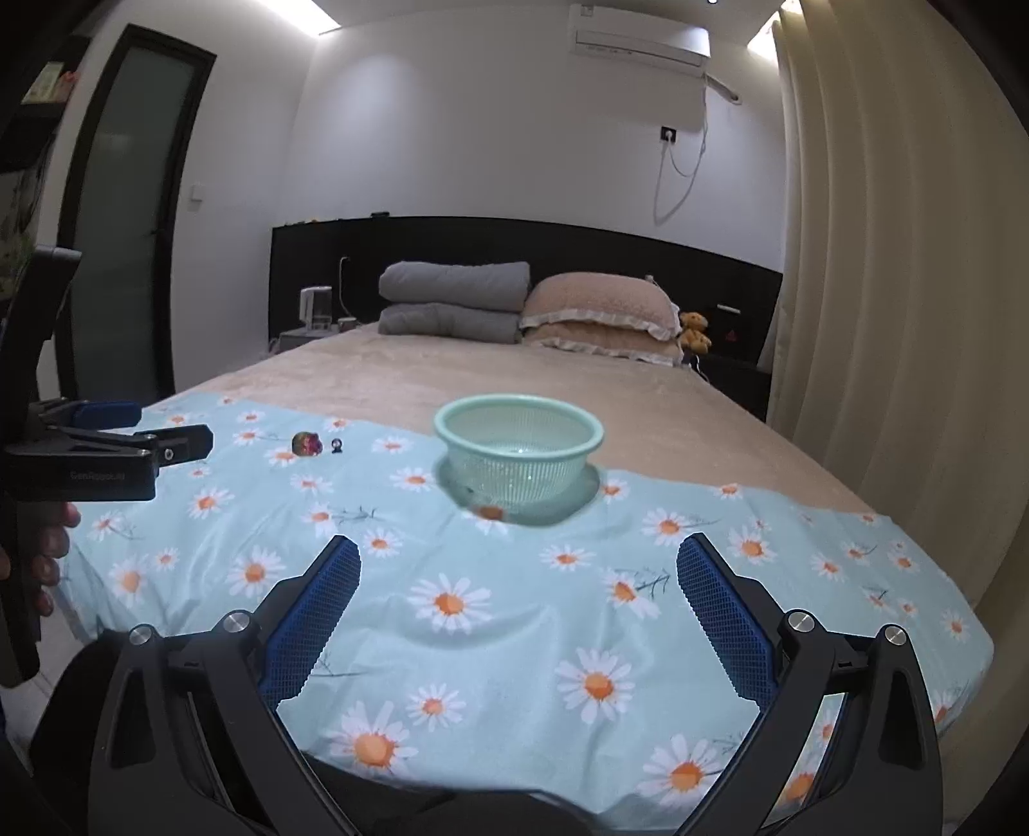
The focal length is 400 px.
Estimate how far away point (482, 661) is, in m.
0.244
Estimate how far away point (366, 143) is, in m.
1.795
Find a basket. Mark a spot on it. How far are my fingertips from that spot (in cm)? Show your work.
Where the fingertips would meet: at (516, 536), depth ≈ 12.9 cm
Basket: at (518, 457), depth ≈ 40.2 cm
Forward = object depth - fingertip depth = 40.2 - 12.9 = 27.3 cm
Right of the fingertips ≈ 0.4 cm
Down from the fingertips ≈ -0.6 cm
Straight-line distance = √(forward² + right² + down²) = √(27.3² + 0.4² + (-0.6)²) = 27.3 cm
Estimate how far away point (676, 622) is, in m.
0.280
